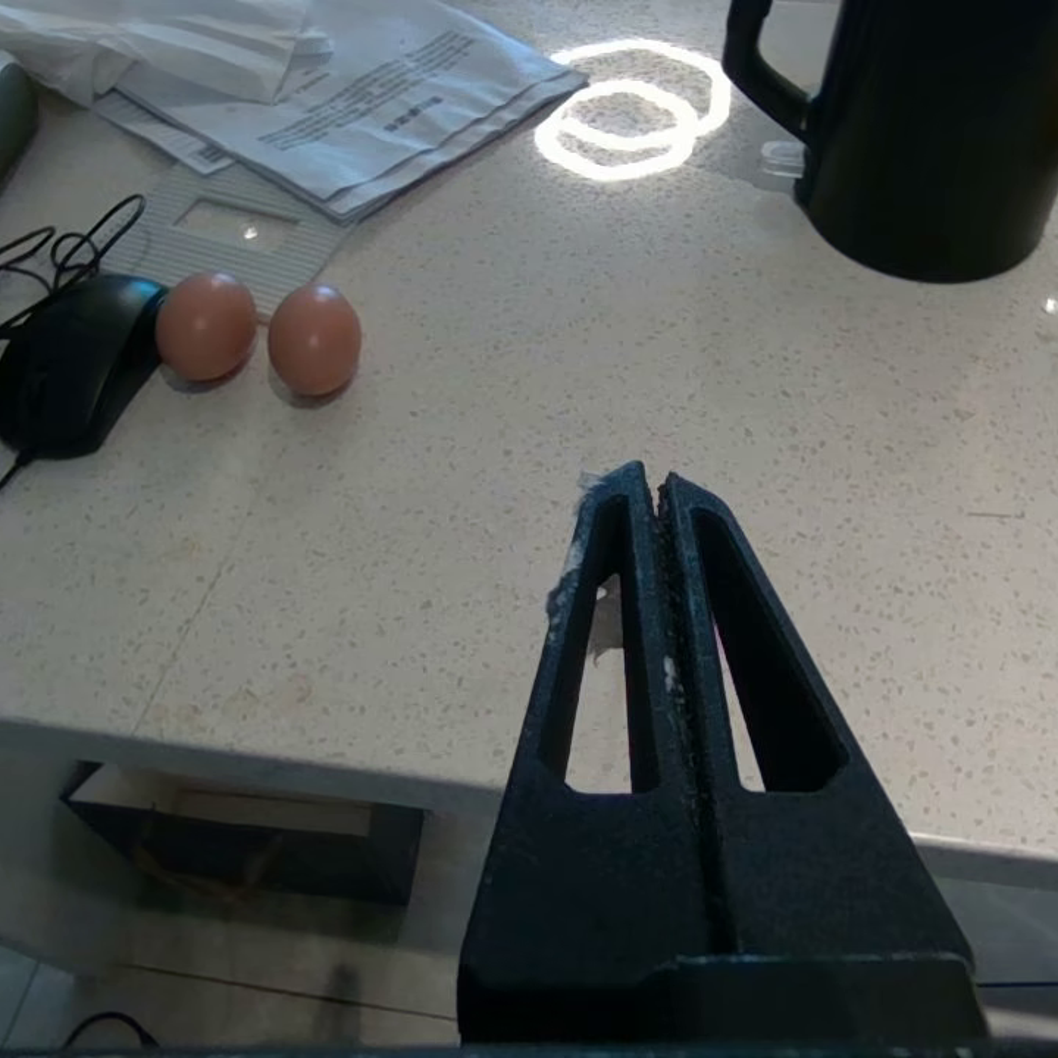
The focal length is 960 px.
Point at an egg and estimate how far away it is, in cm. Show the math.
Location: (312, 321)
Edges: (314, 285), (314, 396)
Apparent span = 396 - 285 = 111 px
Real span ≈ 5.4 cm
Depth = focal length · real span / apparent span = 960 · 5.4 / 111 = 46.7 cm
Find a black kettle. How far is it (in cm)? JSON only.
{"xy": [939, 122], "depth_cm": 45.2}
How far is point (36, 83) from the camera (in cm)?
63.0
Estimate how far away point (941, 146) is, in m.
0.460
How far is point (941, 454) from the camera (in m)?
0.445
